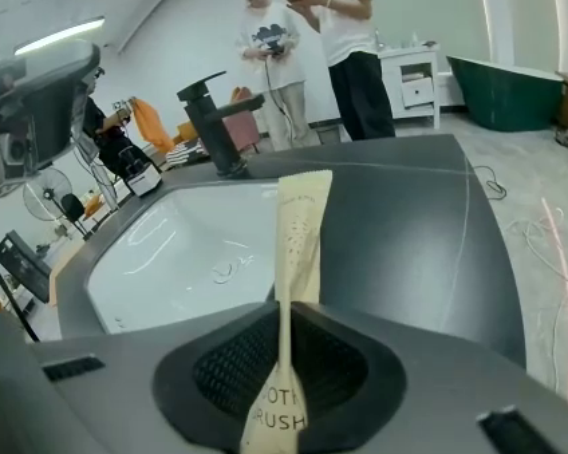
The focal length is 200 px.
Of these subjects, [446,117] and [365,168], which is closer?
[365,168]

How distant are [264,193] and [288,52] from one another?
4.877 ft

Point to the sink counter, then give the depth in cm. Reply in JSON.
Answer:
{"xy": [425, 218], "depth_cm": 16.5}

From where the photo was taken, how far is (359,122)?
47.72 inches

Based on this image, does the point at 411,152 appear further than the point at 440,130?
No

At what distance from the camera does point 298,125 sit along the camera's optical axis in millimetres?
1573

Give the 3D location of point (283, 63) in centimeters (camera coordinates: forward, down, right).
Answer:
(118.7, -117.8, -0.6)

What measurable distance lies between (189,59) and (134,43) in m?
1.533

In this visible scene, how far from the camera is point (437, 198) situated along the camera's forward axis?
172 mm

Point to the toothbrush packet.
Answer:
[302,233]

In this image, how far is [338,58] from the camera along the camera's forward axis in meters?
0.901

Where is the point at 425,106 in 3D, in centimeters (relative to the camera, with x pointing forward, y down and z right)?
(149.7, -112.2, 137.4)

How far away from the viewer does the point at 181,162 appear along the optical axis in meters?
3.373

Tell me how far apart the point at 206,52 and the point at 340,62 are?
8.431 ft

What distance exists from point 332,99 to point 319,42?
2.437 feet

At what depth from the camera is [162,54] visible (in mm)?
2406

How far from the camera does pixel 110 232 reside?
44.7 centimetres

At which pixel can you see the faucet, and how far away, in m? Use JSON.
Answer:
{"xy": [216, 118], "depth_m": 0.311}

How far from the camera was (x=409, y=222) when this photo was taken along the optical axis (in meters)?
0.169
